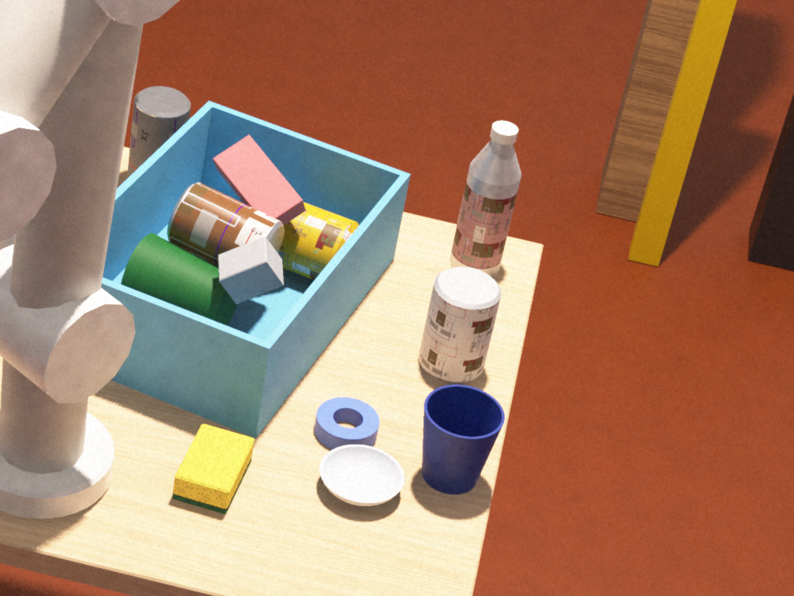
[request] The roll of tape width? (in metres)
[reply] 0.07
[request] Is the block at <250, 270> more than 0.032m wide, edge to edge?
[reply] yes
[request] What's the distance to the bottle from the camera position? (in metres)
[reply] 2.26
